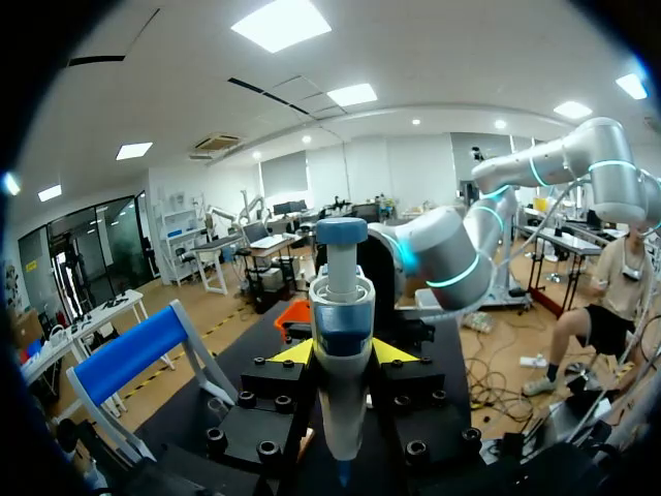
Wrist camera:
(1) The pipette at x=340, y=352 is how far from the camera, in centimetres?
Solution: Roughly 9.9 centimetres from the viewpoint.
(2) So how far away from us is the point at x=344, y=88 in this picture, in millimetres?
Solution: The camera is 2208 millimetres from the point at x=344, y=88.
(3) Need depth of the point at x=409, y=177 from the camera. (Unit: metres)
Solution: Approximately 4.696 metres.
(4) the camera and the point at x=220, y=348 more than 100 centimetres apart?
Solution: yes
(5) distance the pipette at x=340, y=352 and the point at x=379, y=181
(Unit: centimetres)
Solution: Best guess: 525.3 centimetres.
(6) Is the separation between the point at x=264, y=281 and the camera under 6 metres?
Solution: yes
